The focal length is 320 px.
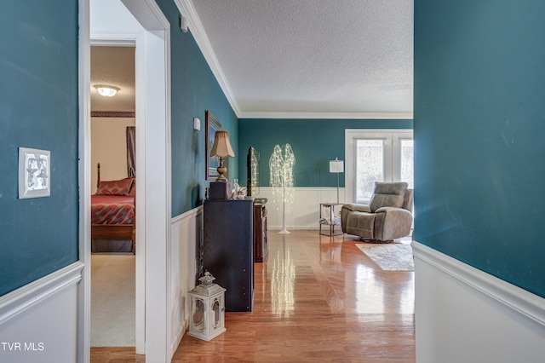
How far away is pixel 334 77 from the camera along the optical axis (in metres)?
4.48

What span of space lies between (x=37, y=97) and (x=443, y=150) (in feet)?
4.51

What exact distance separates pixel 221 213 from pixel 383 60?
106 inches

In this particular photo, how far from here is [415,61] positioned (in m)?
1.50

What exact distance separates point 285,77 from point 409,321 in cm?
332

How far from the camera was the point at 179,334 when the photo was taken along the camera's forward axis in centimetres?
228

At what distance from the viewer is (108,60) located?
3.75 meters

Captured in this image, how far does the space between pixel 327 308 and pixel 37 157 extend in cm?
259

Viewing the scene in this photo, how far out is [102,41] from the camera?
2.13 m

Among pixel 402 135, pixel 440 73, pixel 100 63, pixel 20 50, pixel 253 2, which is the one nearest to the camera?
pixel 20 50

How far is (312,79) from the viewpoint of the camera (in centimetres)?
455

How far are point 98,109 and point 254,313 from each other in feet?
19.7

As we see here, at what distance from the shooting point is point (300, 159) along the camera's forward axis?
7.09 m

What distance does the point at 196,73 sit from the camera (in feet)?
9.47

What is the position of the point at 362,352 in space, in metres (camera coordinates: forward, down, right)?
(2.12, 1.14, 0.60)

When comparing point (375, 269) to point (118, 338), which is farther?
point (375, 269)

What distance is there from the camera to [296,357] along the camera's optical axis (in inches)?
81.5

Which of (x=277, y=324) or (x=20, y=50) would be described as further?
(x=277, y=324)

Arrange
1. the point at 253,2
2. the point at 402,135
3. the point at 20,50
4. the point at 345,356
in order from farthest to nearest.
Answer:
the point at 402,135 → the point at 253,2 → the point at 345,356 → the point at 20,50

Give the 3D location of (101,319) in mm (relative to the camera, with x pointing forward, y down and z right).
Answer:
(2561, 1116, -1377)

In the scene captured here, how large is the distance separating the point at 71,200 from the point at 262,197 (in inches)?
238

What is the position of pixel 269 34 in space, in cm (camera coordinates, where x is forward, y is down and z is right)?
(308, -143, -3)

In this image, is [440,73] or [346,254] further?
[346,254]
